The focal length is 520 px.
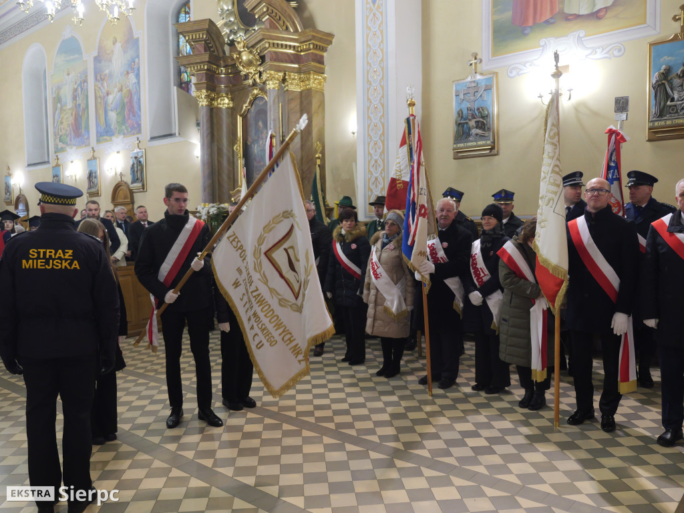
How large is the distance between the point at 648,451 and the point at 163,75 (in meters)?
13.5

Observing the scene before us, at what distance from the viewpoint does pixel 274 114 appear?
9.29m

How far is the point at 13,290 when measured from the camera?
2.73 m

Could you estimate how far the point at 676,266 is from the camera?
135 inches

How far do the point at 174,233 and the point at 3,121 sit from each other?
1943 cm

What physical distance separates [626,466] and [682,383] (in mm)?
753

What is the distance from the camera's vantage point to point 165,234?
396 centimetres

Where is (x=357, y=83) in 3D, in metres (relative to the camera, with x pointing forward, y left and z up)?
(8.30, -0.24, 2.74)

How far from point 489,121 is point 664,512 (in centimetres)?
565

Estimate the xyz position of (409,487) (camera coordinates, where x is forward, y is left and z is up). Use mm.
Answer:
(3105, -399, -1370)

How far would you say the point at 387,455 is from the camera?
3533 mm

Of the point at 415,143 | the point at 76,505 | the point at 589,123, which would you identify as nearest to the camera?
the point at 76,505

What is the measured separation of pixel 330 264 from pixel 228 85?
643 cm

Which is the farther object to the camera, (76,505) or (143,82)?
(143,82)

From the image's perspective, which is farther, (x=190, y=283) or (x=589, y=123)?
(x=589, y=123)

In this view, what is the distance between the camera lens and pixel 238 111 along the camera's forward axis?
10.7 m

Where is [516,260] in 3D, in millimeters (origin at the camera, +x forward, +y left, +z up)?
(4137, -1381, -34)

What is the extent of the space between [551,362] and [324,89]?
22.1 ft

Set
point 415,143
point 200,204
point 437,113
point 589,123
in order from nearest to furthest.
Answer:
1. point 415,143
2. point 589,123
3. point 437,113
4. point 200,204

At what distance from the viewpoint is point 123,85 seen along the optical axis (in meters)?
14.1

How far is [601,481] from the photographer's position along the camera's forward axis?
3.11 m

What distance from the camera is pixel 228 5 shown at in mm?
10281

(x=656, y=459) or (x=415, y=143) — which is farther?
(x=415, y=143)
